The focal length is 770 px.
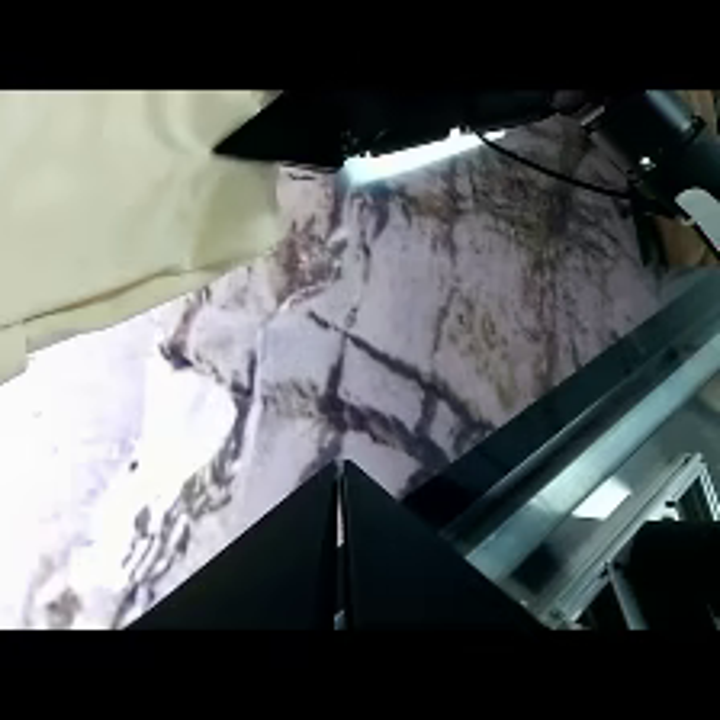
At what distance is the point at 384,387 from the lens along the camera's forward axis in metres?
0.61

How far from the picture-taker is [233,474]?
509 mm

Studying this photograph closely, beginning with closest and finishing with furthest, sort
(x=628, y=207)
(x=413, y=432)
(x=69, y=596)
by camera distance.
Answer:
(x=69, y=596)
(x=413, y=432)
(x=628, y=207)

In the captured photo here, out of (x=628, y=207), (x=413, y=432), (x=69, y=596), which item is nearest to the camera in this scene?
(x=69, y=596)

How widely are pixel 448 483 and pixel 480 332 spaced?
0.14 metres

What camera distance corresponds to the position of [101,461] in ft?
1.48

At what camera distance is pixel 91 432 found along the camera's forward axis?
0.45m

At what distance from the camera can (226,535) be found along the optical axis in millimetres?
501

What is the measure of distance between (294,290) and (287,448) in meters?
0.11

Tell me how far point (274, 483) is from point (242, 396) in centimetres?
6.4

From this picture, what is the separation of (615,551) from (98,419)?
530mm

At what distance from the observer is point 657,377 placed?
89.6cm

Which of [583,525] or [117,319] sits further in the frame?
[583,525]

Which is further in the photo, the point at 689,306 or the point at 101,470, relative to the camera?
the point at 689,306

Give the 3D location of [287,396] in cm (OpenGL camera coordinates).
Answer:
(-3.4, -1.7, -54.6)

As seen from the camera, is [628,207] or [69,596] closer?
[69,596]

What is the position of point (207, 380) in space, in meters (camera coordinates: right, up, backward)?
(-0.084, -0.006, -0.505)

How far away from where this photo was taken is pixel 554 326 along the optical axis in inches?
30.39

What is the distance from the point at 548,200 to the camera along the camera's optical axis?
0.78 meters

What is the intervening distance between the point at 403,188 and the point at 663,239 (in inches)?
15.39

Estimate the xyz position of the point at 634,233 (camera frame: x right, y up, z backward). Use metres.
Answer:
(0.343, 0.160, -0.885)

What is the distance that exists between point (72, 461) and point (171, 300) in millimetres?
119

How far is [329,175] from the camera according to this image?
596mm
